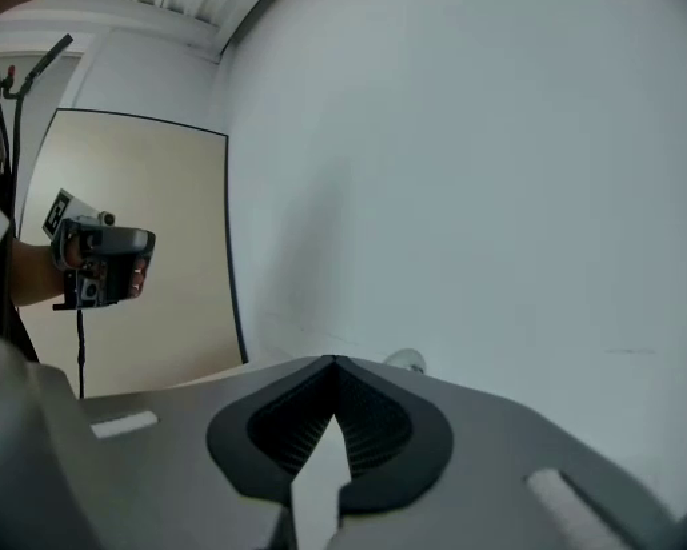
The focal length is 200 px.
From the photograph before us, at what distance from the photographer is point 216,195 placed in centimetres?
82.7

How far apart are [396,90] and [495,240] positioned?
0.347 m

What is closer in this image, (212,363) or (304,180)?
(304,180)

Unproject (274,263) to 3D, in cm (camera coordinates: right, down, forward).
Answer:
(-22.4, -3.5, 62.7)

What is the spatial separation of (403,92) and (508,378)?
1.786 ft

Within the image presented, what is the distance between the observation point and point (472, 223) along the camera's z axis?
0.888ft

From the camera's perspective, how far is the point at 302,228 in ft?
1.721

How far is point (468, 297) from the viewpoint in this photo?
0.288 metres

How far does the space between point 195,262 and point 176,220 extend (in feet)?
0.652

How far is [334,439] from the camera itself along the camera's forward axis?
364 mm

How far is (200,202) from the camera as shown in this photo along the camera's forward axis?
77.2cm

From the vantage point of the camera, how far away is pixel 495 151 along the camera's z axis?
228mm

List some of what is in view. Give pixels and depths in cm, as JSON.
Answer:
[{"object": "beige panel", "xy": [164, 255], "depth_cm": 65.2}]

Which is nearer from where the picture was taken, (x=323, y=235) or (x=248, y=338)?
(x=323, y=235)

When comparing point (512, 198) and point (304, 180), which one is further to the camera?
point (304, 180)

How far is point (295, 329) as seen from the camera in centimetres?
58.9

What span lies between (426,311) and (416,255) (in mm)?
99

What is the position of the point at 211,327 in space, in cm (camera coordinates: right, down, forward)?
(-56.9, 23.7, 77.3)
